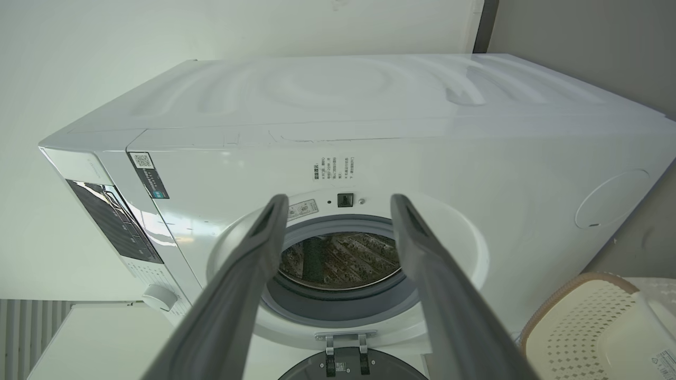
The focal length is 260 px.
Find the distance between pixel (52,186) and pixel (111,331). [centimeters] ~81.9 cm
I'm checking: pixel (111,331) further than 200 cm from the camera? no
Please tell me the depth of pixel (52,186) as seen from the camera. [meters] ~0.952 m
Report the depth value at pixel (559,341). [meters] ~0.466 m
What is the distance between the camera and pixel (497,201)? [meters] ~0.349 m
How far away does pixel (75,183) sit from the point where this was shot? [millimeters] ~314 mm
